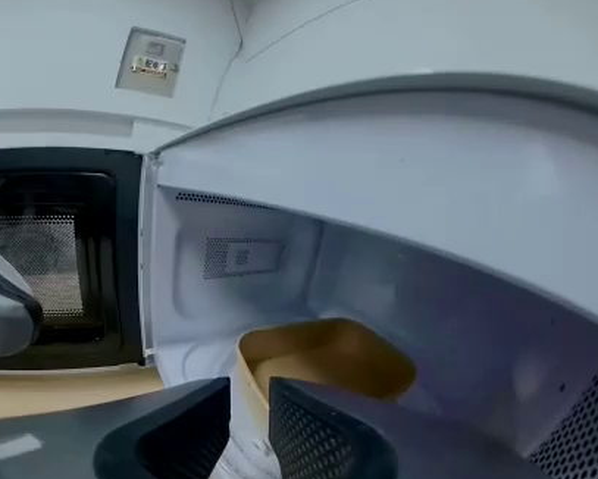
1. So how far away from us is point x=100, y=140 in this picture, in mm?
~1216 mm
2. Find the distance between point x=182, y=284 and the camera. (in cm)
~21.9 cm
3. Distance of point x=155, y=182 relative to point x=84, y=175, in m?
~0.062 m
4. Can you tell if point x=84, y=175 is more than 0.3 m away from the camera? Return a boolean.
False
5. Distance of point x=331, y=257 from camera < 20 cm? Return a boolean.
False
